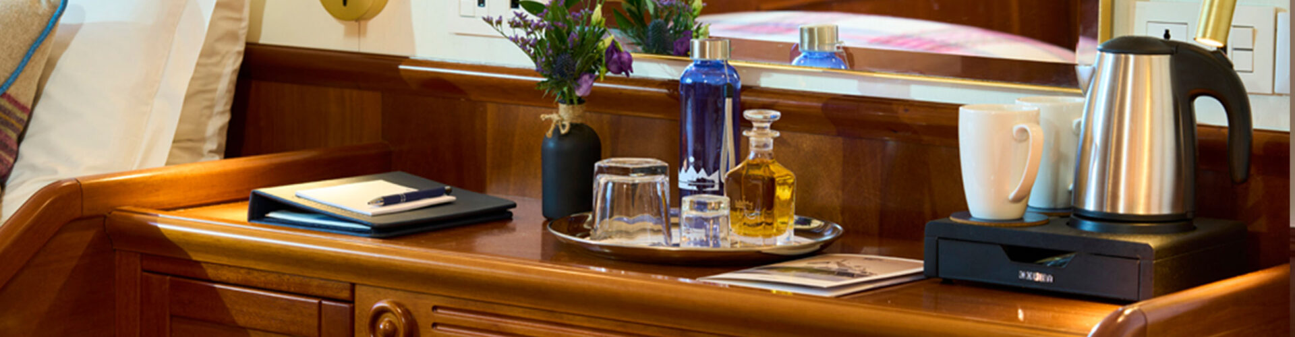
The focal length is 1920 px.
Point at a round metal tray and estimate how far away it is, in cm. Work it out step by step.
Pixel: (698, 257)
Edge pixels: (550, 231), (836, 238)
Span in pixels = √((836 - 550)² + (238 - 231)²) = 286 px
True span ≈ 30.2 cm
Distance from the camera = focal length × true span / span in pixels = 1920 × 30.2 / 286 = 202.7 cm
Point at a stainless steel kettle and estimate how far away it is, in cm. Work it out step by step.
Pixel: (1151, 130)
Edge pixels: (1110, 220), (1190, 44)
Span in pixels = √((1190 - 1110)² + (220 - 44)²) = 193 px
True span ≈ 18.6 cm
Distance from the camera = focal length × true span / span in pixels = 1920 × 18.6 / 193 = 185.0 cm
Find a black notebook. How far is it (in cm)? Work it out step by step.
Pixel: (374, 223)
Edge pixels: (247, 207), (512, 207)
Span in pixels = 512 - 247 = 265 px
True span ≈ 30.5 cm
Distance from the camera = focal length × true span / span in pixels = 1920 × 30.5 / 265 = 221.0 cm
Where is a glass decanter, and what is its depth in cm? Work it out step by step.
Pixel: (761, 189)
Edge pixels: (761, 109), (761, 245)
Span in pixels = 245 - 109 = 136 px
True span ≈ 14.6 cm
Distance from the camera = focal length × true span / span in pixels = 1920 × 14.6 / 136 = 206.1 cm
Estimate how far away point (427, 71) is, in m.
2.55
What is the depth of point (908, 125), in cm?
216.2
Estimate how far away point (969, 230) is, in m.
1.89
